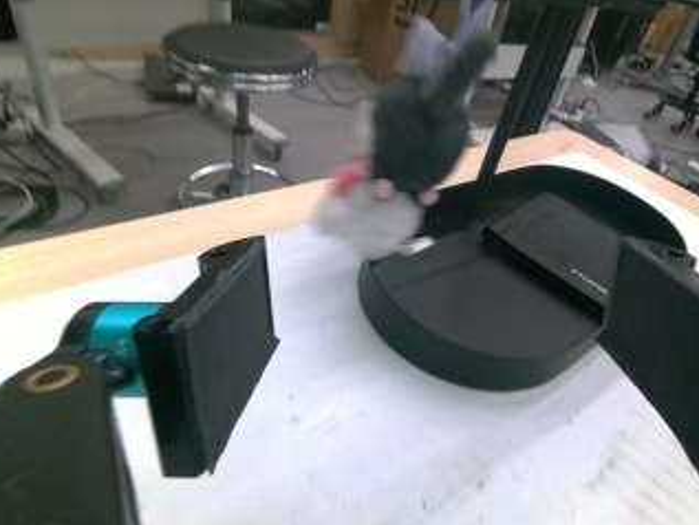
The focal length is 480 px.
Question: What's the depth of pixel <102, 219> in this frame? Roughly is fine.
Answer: Its depth is about 1.3 m.

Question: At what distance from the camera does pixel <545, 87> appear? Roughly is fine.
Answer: Somewhere near 1.4 m.

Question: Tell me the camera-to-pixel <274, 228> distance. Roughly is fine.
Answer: Pixel <274, 228> sits about 0.4 m away.

